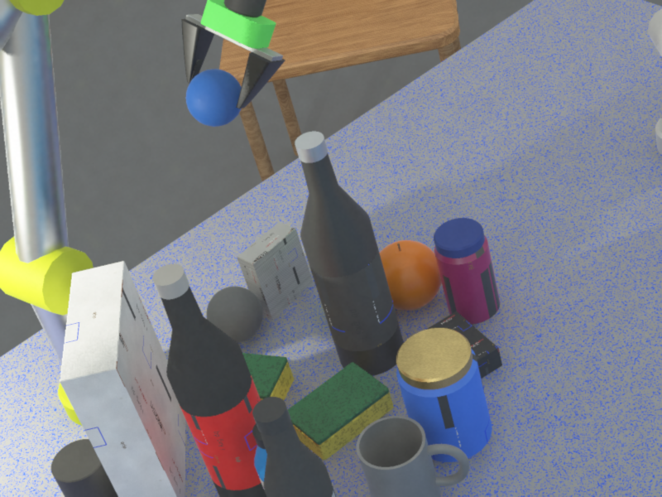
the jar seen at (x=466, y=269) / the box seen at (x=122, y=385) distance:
0.41 meters
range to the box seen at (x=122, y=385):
1.27 meters
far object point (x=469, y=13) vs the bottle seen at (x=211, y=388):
Point (x=469, y=13)
